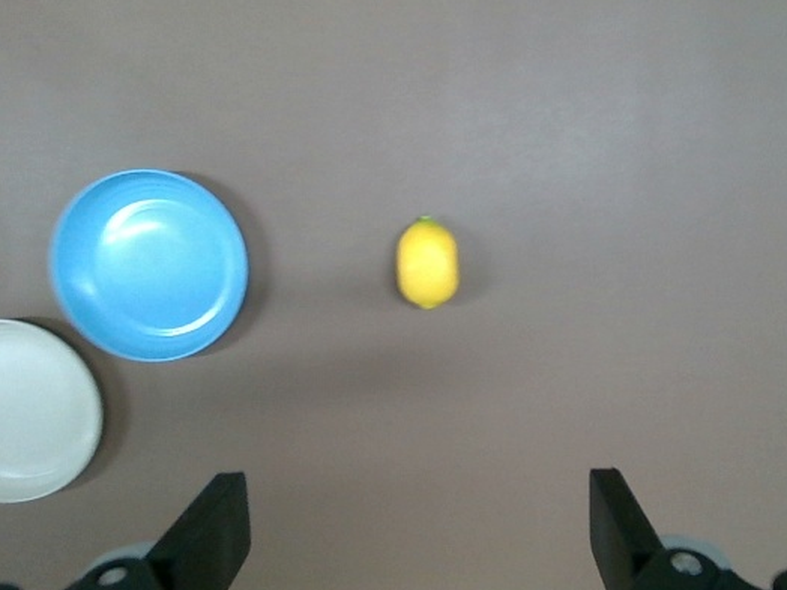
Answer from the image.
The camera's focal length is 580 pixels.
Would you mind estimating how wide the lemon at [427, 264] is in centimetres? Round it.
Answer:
6
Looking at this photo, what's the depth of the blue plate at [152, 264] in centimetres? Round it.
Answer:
61
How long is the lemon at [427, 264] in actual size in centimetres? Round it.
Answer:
9
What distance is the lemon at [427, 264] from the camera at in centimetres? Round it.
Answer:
55
